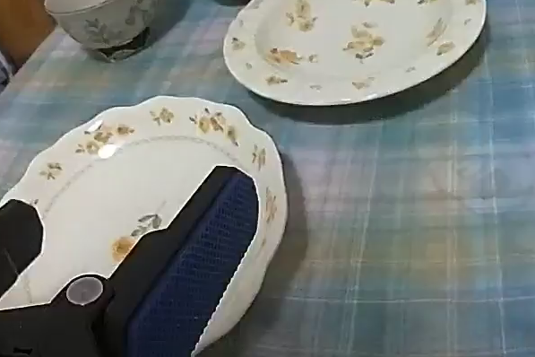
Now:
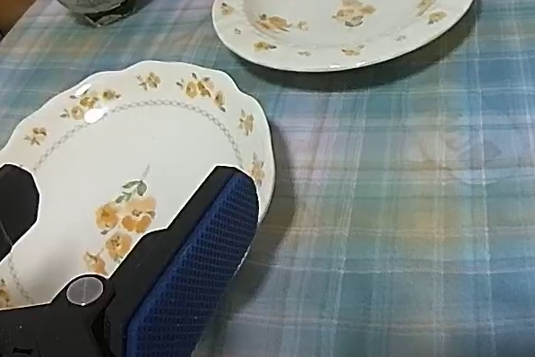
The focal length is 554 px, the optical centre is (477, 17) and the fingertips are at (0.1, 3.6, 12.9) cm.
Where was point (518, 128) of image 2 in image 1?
[529, 156]
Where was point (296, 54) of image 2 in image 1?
[307, 87]
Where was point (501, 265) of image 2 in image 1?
[513, 293]
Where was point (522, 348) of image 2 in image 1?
out of view
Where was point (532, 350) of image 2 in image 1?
out of view
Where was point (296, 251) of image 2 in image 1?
[310, 283]
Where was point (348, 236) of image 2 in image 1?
[361, 267]
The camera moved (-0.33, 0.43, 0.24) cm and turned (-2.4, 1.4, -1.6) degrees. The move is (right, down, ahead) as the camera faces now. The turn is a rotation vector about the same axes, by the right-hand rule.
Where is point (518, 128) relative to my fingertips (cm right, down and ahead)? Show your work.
In image 1: (529, 156)
Lens distortion: small
Corrected for the turn = (529, 156) rotated by (2.4, -1.4, 1.6) degrees = (511, 133)
Shift in x = 511 - 518 = -7 px, too small to triangulate
Depth ≈ 33.5 cm
Right of the camera = (x - centre x) · depth / focal length = (518 - 477) · 33.5 / 554 = 2.5 cm
Down from the camera = (y - centre y) · depth / focal length = (128 - 17) · 33.5 / 554 = 6.7 cm
Offset = (right, down, depth) - fingertips = (2.5, 6.7, 33.5) - (0.1, 3.6, 12.9) = (2.4, 3.1, 20.6) cm
Between the fingers? no
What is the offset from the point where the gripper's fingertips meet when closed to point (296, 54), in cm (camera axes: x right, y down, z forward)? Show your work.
In image 1: (307, 87)
Lens distortion: small
Corrected for the turn = (307, 87) rotated by (2.4, -1.4, 1.6) degrees = (291, 59)
Shift in x = 291 - 296 = -5 px, too small to triangulate
Depth ≈ 34.3 cm
Right of the camera ≈ -11.7 cm
Down from the camera ≈ 2.4 cm
Offset = (right, down, depth) - fingertips = (-11.7, 2.4, 34.3) - (0.1, 3.6, 12.9) = (-11.8, -1.2, 21.4) cm
Between the fingers? no
